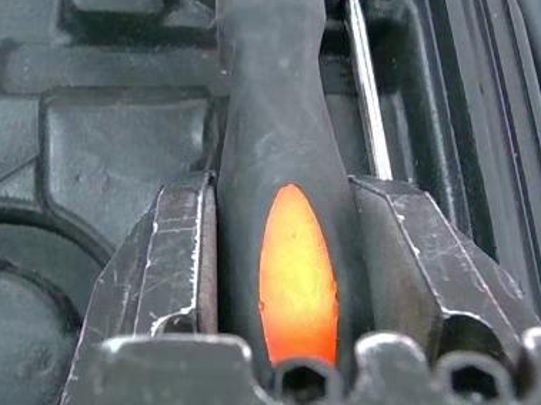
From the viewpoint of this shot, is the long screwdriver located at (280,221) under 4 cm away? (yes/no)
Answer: No
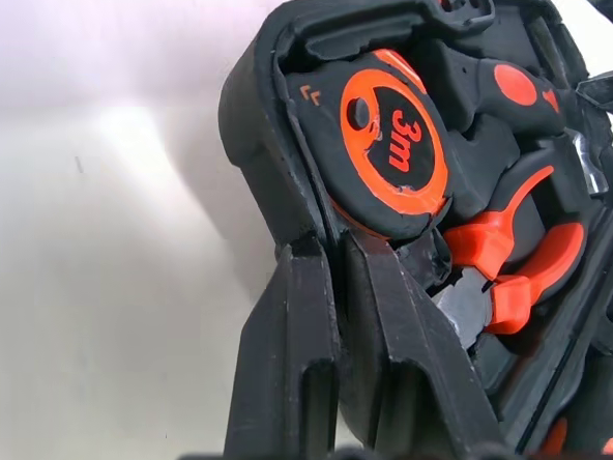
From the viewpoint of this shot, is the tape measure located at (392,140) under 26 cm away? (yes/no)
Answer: Yes
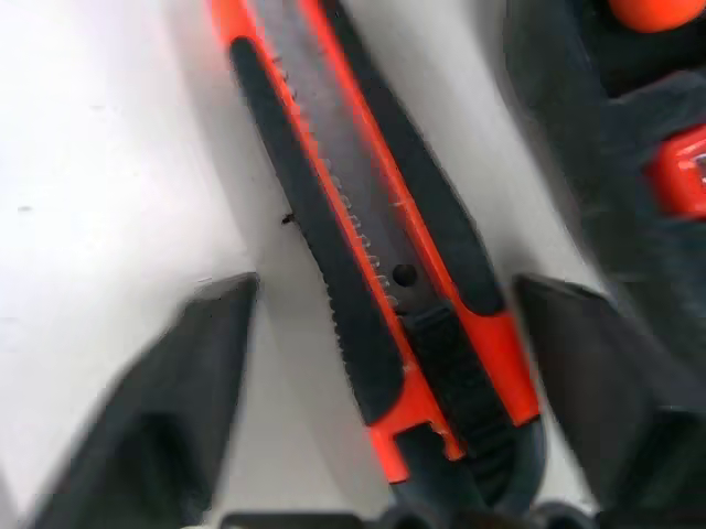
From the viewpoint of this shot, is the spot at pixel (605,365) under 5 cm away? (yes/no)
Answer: No
